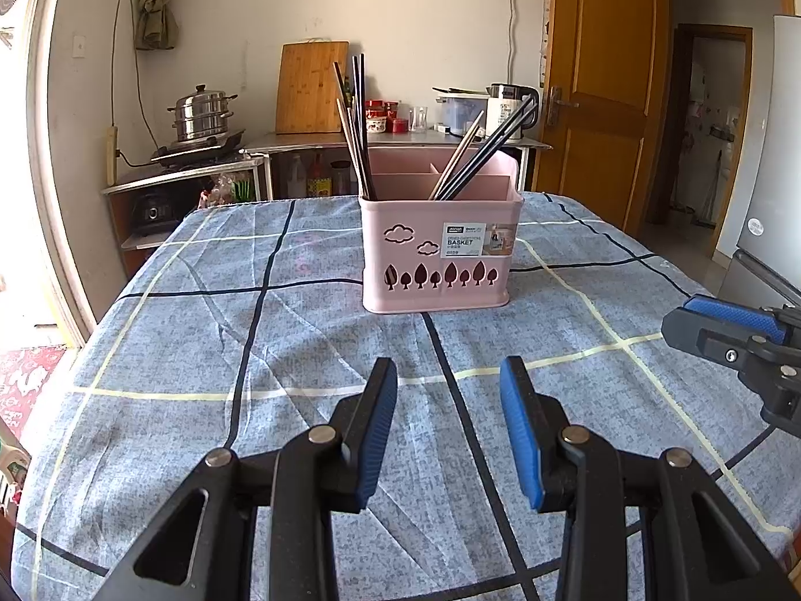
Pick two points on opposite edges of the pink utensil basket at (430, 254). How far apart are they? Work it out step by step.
Real size ≈ 13.7 cm
Edge pixels: (363, 230), (516, 230)
Size in pixels = 516 − 363 = 153 px
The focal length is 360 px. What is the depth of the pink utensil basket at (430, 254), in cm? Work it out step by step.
Distance from the camera = focal length × real size / size in pixels = 360 × 13.7 / 153 = 32.2 cm
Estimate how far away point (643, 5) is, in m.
1.189
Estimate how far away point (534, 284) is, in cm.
39.3
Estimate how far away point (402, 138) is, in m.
1.286
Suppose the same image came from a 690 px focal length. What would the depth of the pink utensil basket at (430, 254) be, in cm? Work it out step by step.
Distance from the camera = focal length × real size / size in pixels = 690 × 13.7 / 153 = 61.8 cm
